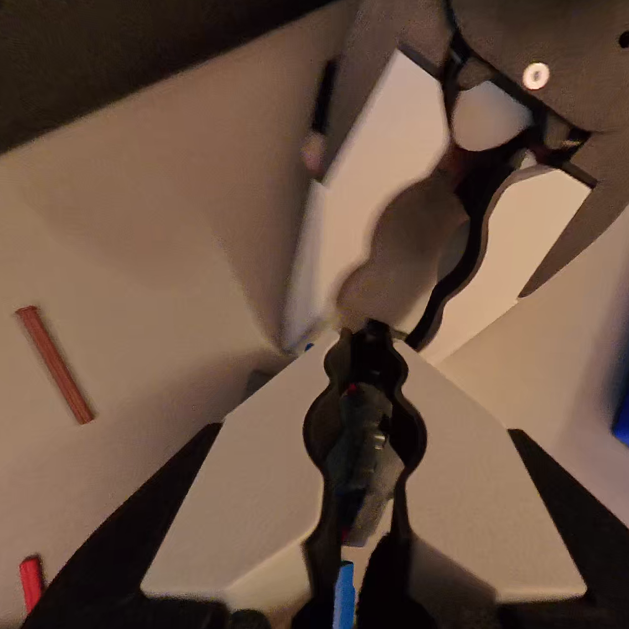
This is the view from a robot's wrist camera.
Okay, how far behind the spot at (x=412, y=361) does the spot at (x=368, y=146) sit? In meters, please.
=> 0.025m
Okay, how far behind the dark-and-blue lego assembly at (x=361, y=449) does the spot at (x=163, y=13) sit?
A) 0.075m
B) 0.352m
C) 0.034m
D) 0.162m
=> C) 0.034m
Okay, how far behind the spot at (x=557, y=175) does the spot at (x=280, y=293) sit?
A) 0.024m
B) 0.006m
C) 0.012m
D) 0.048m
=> D) 0.048m
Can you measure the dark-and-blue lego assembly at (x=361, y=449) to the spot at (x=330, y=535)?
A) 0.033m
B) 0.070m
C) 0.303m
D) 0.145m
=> B) 0.070m
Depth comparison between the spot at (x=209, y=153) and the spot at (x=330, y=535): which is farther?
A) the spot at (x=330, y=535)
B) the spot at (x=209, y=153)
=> B) the spot at (x=209, y=153)
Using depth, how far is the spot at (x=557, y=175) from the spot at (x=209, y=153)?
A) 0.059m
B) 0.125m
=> B) 0.125m
